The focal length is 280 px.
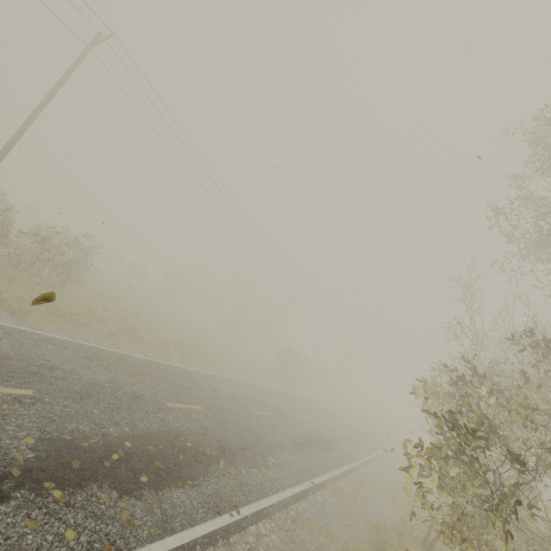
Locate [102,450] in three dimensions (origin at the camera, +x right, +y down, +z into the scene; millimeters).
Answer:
(-3185, 3217, 5059)

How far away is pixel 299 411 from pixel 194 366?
7.19 metres

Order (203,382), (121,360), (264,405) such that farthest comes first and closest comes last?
(264,405) > (203,382) > (121,360)

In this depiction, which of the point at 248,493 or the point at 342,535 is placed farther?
the point at 342,535

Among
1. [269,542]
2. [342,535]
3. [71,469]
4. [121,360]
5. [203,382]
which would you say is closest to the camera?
[71,469]

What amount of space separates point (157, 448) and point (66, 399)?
217 centimetres

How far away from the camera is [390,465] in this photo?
1794 cm

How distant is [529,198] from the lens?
9.30 meters

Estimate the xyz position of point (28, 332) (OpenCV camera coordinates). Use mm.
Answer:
(-7061, 1639, 7887)

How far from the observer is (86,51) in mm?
13516

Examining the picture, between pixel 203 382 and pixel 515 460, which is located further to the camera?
pixel 203 382

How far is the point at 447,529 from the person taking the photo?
411 centimetres

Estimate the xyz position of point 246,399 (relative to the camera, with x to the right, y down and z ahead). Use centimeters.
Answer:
(-139, 595, 1327)

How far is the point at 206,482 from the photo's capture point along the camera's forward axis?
5.91 m

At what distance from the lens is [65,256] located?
43.4 feet

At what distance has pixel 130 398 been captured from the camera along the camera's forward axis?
7320 mm

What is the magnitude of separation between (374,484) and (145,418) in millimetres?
11577

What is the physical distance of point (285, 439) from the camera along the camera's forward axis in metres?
11.0

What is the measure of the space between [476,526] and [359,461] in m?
12.1

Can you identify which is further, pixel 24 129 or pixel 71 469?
pixel 24 129

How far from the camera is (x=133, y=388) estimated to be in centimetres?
795

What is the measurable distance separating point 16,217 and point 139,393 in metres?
34.1

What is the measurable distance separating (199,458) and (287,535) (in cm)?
254
